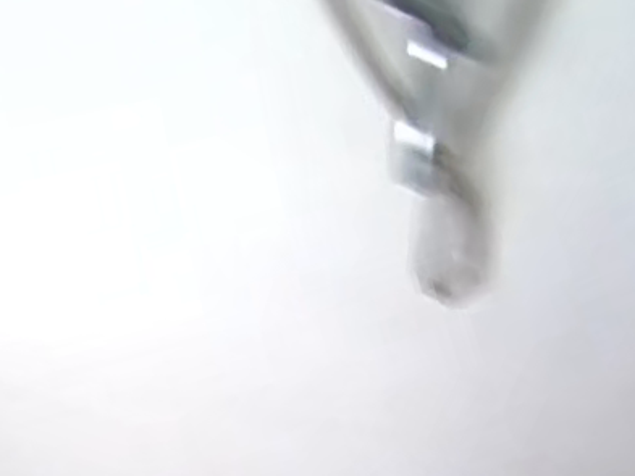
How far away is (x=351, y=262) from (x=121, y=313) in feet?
1.296

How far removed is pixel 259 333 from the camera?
1395mm

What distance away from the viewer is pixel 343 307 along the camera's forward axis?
131.0 cm

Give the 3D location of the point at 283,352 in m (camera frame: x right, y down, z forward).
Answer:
(-0.048, 0.162, 1.393)

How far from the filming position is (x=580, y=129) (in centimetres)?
99.4

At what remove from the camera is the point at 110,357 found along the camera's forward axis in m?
1.504

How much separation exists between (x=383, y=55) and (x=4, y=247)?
917 millimetres

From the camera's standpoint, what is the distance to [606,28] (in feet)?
3.005

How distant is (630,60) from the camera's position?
91.2 centimetres

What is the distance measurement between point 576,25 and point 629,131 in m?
0.113

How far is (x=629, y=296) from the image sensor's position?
103.0cm

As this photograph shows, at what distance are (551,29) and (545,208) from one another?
0.650 ft

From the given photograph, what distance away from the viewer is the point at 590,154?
3.272 feet

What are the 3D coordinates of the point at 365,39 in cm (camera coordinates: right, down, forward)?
(3.6, -14.8, 73.6)

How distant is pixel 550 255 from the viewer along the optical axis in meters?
1.084

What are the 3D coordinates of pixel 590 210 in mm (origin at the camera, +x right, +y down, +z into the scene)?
(280, -28, 1019)
